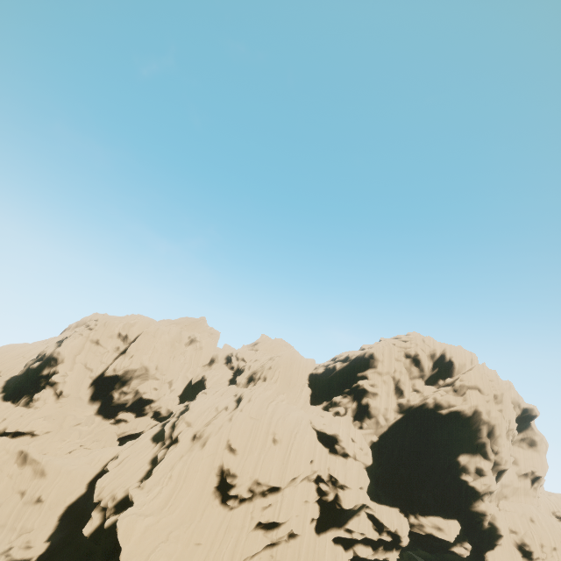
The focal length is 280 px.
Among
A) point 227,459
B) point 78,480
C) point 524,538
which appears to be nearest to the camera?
point 227,459

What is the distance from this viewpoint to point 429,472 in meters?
46.6

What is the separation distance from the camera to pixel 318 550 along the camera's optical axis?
36.4m

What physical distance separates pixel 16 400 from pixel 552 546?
88021mm

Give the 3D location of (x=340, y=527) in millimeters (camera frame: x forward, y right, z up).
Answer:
(40406, 8649, -35545)

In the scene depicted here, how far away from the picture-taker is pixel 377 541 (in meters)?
42.4

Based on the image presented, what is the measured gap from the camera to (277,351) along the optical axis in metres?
70.9

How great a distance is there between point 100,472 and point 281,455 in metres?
27.0

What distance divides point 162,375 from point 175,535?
93.9 feet

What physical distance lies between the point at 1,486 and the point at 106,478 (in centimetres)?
1315

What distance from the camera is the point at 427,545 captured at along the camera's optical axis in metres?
45.0

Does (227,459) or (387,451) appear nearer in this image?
(227,459)

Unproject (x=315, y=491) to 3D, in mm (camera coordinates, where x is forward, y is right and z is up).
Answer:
(39031, 4818, -29334)

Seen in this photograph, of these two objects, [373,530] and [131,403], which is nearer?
[373,530]

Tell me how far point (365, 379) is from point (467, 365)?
19322 mm

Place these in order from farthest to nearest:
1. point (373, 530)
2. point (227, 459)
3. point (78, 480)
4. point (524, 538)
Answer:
point (524, 538), point (373, 530), point (78, 480), point (227, 459)

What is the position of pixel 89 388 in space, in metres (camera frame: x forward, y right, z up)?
(47.44, -32.24, -18.31)

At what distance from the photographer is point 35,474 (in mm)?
37750

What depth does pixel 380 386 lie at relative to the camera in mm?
47469

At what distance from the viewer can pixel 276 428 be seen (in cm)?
3897

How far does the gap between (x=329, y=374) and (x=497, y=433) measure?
1105 inches

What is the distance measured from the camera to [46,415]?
4284 centimetres
